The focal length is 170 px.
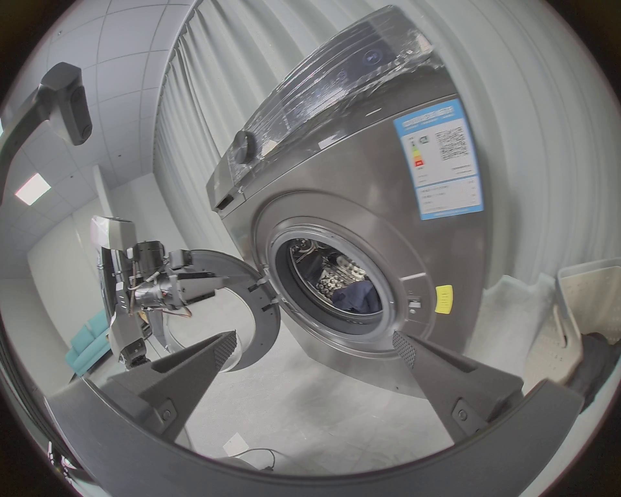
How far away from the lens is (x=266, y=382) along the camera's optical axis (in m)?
0.657

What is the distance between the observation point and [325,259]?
0.743 metres

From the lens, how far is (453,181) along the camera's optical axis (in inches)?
4.90

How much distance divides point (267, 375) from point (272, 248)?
2.352ft

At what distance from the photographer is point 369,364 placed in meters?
0.401

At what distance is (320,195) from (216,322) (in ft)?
1.570

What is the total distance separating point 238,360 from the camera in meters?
0.396

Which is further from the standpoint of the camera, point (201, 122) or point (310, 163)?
point (201, 122)

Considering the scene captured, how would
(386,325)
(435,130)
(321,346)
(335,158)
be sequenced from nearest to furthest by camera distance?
(435,130) → (335,158) → (386,325) → (321,346)

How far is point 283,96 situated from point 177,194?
3155mm

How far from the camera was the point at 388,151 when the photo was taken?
14.9 centimetres

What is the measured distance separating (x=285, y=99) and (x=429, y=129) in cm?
17.8

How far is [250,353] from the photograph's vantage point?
1.627 ft

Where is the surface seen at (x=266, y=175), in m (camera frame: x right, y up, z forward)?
(-0.077, 0.123, 0.268)

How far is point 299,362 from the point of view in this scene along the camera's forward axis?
708 millimetres

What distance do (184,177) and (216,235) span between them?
0.914 m

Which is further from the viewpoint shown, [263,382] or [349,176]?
[263,382]

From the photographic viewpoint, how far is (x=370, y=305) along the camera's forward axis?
432 mm

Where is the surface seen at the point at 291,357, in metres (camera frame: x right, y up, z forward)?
(-0.098, -0.556, 0.761)

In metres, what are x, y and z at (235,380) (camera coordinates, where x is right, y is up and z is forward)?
(-0.405, -0.717, 0.710)

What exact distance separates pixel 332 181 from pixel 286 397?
809 millimetres

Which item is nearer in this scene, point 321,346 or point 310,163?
point 310,163

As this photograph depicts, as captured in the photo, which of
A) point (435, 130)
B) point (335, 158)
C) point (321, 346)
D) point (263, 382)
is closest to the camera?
point (435, 130)
